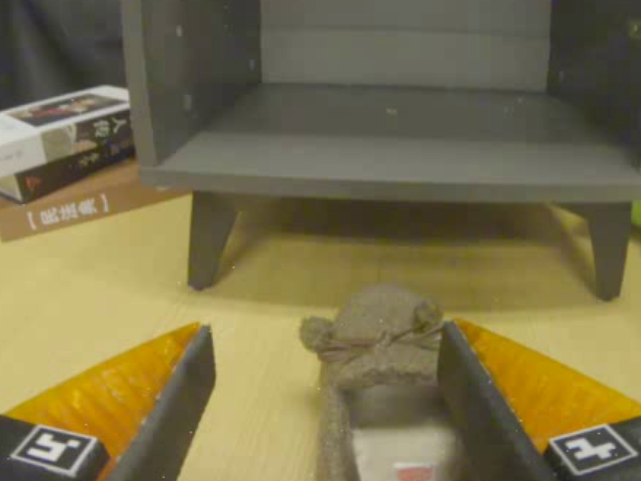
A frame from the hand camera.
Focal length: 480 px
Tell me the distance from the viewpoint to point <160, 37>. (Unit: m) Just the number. 0.277
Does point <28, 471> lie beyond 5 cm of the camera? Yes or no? yes
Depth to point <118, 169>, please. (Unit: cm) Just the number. 49.8
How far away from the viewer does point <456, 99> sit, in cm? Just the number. 42.8
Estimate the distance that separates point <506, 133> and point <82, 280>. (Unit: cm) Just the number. 37.8
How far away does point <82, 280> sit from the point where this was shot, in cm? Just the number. 38.0
